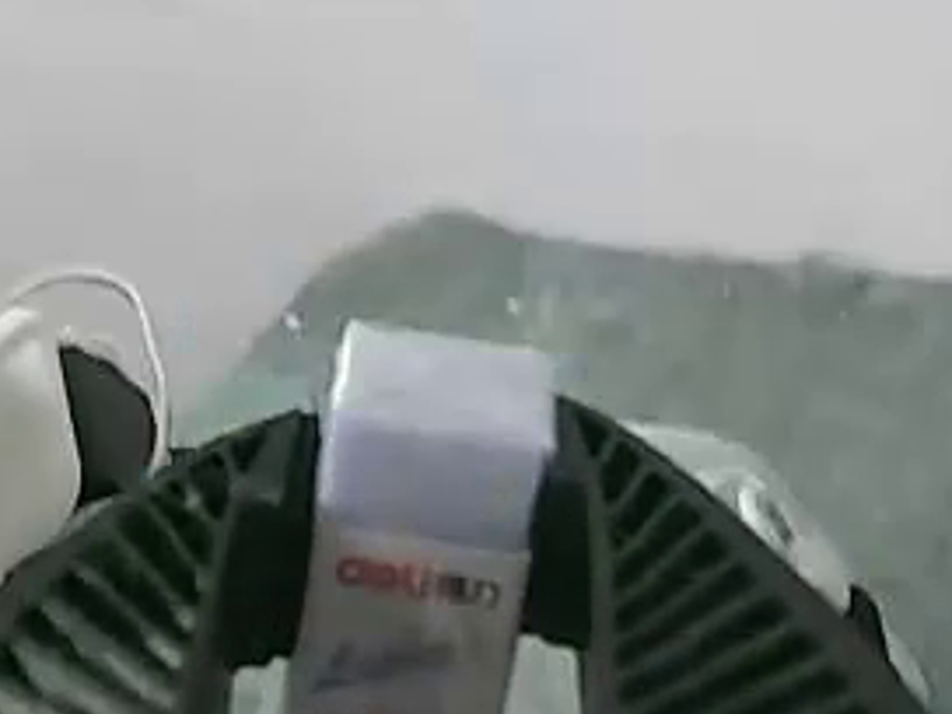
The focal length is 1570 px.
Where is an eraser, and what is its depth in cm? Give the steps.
Position in the image: (407, 656)
Edge pixels: (295, 644), (510, 676)
Size in pixels = sqrt((510 - 295)^2 + (676 - 644)^2) = 217 px
Physical size: about 1.7 cm
Depth = focal length * physical size / size in pixels = 1570 * 1.7 / 217 = 12.3 cm
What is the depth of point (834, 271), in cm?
59.1
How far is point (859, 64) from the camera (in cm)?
53.8
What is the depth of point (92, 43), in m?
0.869
